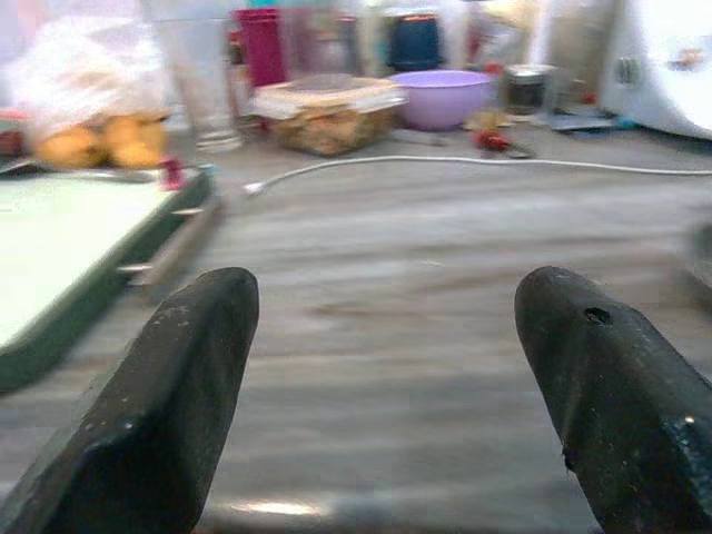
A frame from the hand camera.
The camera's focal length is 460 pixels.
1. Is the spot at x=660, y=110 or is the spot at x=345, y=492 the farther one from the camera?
The spot at x=660, y=110.
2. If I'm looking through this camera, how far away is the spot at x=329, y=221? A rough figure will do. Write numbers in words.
Fourteen inches.
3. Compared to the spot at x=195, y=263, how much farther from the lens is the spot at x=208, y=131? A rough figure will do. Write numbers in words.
Nine inches.
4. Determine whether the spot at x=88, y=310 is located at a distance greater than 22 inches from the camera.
No.
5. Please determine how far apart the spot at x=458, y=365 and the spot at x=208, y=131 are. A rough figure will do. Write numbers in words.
Eighteen inches.
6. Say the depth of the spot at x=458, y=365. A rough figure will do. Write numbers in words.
Eight inches.
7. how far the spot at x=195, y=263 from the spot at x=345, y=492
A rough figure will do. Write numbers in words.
Eight inches.
